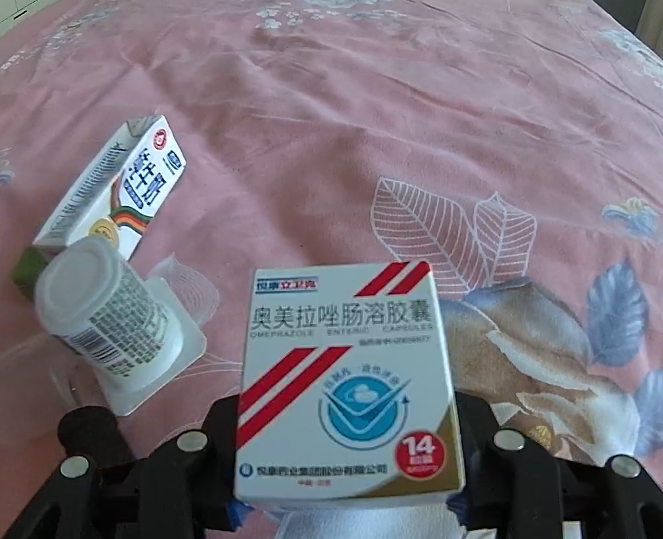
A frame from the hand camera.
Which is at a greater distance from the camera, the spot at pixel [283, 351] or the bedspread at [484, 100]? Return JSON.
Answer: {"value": "bedspread at [484, 100]"}
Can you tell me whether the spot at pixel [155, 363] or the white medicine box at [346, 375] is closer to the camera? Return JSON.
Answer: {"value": "white medicine box at [346, 375]"}
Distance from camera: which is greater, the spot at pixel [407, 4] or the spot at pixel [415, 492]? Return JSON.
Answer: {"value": "spot at pixel [407, 4]"}
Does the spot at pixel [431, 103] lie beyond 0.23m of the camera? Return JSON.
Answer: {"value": true}
